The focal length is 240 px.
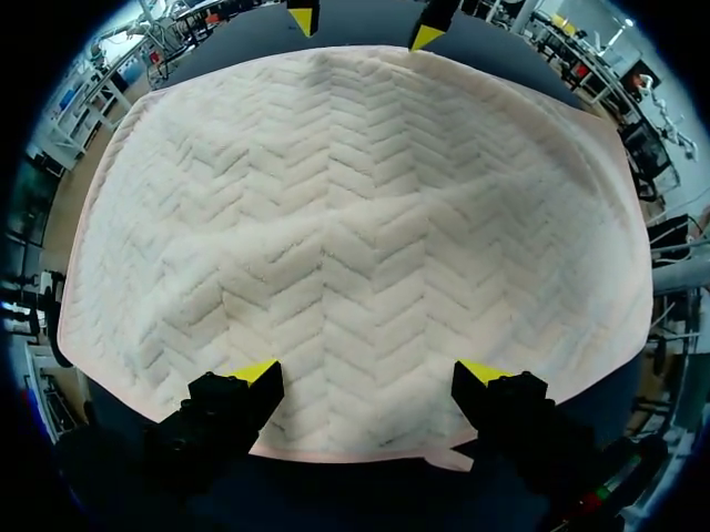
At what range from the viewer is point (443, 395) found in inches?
4.29

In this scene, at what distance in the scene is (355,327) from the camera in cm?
11.3

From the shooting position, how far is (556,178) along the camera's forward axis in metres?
0.137

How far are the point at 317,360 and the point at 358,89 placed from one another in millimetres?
189

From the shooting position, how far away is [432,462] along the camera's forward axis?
10.0 centimetres

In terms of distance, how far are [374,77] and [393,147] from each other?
3.25 inches

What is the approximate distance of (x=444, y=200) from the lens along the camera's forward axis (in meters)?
0.128

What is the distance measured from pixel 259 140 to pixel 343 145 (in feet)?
0.192

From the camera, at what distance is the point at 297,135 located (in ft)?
0.428

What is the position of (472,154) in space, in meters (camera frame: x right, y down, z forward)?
(0.075, -0.083, 0.136)

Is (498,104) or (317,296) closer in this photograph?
(317,296)

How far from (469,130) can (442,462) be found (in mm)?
226

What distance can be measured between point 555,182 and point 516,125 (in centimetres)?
6.1

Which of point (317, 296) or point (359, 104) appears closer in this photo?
point (317, 296)

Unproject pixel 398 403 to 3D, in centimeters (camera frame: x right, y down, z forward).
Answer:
(1.8, 6.7, 10.7)

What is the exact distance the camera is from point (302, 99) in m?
0.136

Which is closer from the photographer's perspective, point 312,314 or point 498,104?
point 312,314

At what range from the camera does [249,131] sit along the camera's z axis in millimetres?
129

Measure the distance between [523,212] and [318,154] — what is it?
140 millimetres

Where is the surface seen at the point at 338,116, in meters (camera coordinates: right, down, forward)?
(-0.017, -0.108, 0.135)

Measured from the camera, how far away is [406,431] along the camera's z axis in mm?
104
